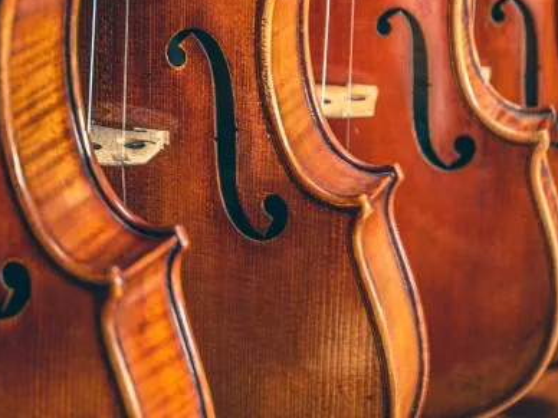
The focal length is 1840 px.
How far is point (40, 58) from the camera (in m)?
0.524
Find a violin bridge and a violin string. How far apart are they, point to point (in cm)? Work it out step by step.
Violin bridge: pixel (127, 145), depth ≈ 59.4 cm
Violin string: pixel (125, 72), depth ≈ 61.8 cm
Difference in the image plane ≈ 2.3 cm
Depth difference = 61.8 - 59.4 = 2.4 cm
Distance = √(difference in the image plane² + depth difference²) = √(2.3² + 2.4²) = 3.3 cm
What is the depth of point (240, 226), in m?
0.611
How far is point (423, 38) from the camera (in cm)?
69.9
